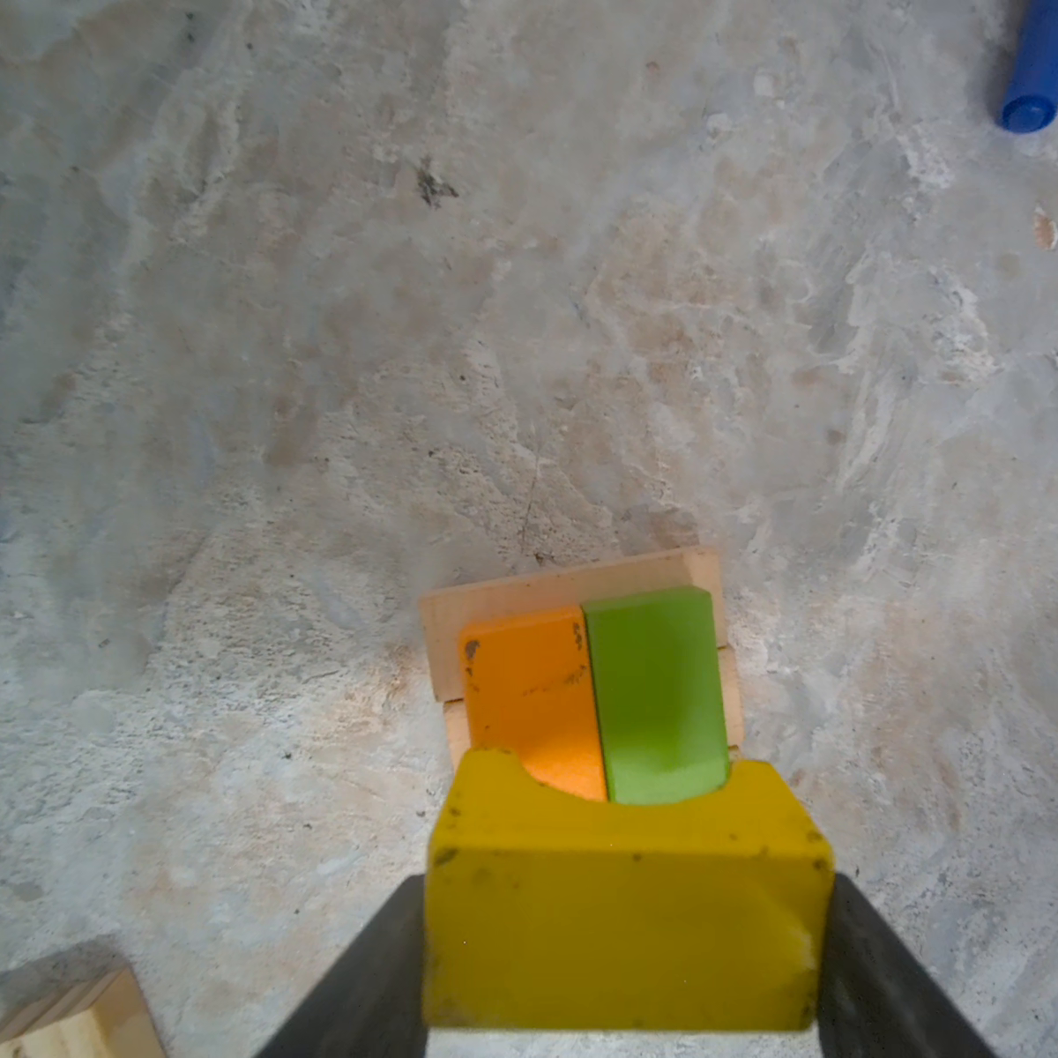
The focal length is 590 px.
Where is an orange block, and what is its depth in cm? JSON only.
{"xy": [532, 696], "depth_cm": 13.3}
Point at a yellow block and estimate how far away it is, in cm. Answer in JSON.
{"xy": [622, 908], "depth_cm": 8.2}
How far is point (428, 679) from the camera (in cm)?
15.7
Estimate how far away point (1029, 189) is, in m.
0.174
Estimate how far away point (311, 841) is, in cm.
15.5
